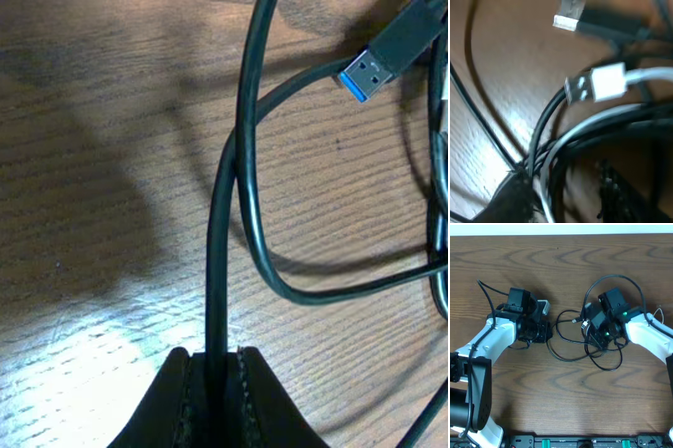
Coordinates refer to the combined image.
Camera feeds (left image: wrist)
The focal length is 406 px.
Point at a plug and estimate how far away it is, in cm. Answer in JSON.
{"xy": [385, 62], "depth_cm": 13.2}
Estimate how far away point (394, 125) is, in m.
0.153
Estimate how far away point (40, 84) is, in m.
0.099
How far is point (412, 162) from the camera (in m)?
0.160
